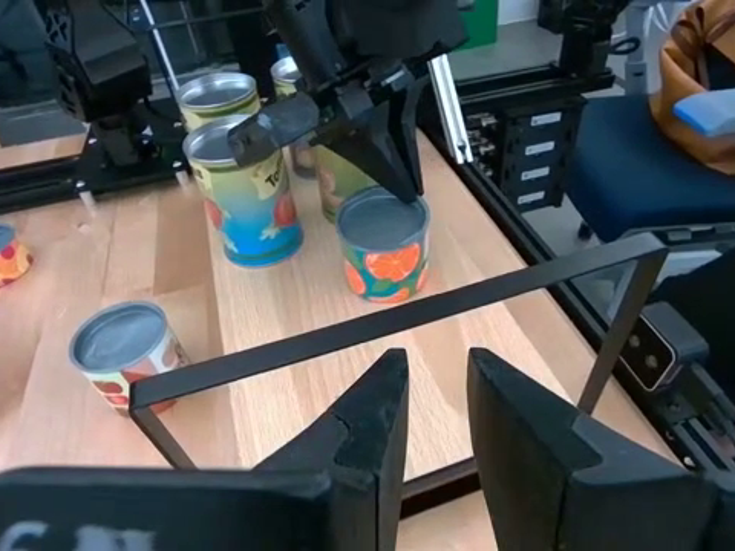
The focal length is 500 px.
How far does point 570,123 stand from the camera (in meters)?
0.69

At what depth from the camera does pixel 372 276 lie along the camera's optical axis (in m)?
0.34

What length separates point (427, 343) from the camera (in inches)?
13.05

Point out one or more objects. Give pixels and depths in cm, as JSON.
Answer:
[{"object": "orange-fruit label", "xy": [386, 251], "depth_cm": 32.0}]

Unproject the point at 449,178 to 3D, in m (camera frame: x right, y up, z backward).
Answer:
(0.093, 0.110, -0.559)

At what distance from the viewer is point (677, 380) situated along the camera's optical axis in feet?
1.00

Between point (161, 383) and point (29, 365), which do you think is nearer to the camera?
point (161, 383)

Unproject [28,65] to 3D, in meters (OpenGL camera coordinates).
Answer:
(-2.069, 1.287, -3.104)

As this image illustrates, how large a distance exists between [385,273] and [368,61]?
0.13 metres

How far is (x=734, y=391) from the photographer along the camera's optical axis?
0.55m

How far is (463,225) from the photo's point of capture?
0.49 metres

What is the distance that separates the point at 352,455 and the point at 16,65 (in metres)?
3.93

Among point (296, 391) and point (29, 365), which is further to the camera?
point (29, 365)

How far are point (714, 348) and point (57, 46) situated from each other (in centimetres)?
78.5

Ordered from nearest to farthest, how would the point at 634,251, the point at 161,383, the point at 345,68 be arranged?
1. the point at 161,383
2. the point at 634,251
3. the point at 345,68

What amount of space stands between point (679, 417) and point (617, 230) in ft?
2.36

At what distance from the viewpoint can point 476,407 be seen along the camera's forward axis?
0.09 m

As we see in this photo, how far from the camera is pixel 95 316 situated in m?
0.36
